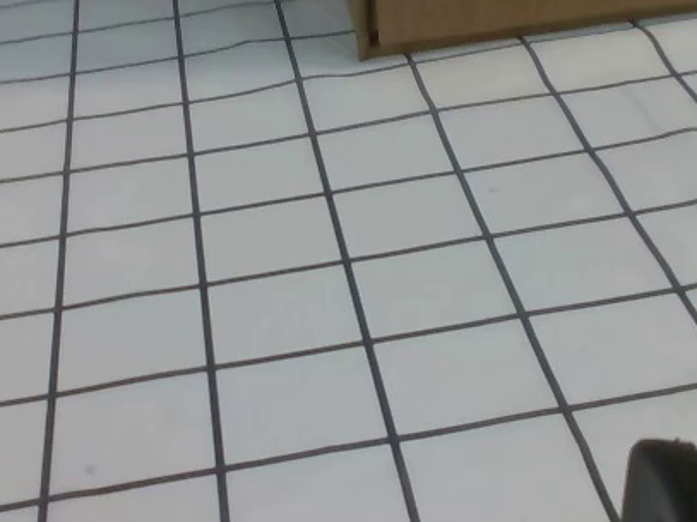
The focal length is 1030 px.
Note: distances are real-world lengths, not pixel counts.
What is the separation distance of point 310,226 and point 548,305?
0.08m

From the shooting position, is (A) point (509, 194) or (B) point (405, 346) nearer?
(B) point (405, 346)

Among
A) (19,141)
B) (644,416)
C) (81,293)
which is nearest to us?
(644,416)

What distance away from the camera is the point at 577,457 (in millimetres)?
260

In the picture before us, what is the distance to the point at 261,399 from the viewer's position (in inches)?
11.02

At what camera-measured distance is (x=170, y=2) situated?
1.504ft

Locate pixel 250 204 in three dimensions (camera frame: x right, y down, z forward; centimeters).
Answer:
(-3.3, -1.9, 34.7)

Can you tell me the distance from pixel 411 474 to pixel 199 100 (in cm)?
19.5

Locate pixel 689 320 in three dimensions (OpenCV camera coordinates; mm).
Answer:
(94, 17, 293)

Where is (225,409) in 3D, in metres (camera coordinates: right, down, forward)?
(-0.033, 0.040, 0.278)

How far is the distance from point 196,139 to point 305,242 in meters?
0.07

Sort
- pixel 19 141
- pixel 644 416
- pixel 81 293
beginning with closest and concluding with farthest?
pixel 644 416 < pixel 81 293 < pixel 19 141

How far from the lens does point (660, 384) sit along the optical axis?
0.906ft

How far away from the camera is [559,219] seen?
0.33 meters

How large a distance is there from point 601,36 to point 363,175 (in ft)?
0.40

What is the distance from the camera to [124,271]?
325 mm

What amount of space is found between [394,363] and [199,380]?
5.5cm

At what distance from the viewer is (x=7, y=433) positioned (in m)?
0.28

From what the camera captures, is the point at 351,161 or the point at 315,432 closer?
the point at 315,432

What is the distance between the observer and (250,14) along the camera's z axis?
446mm

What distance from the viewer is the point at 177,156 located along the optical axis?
370 mm

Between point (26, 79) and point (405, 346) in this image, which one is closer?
point (405, 346)

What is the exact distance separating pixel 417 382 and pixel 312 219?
3.12 inches
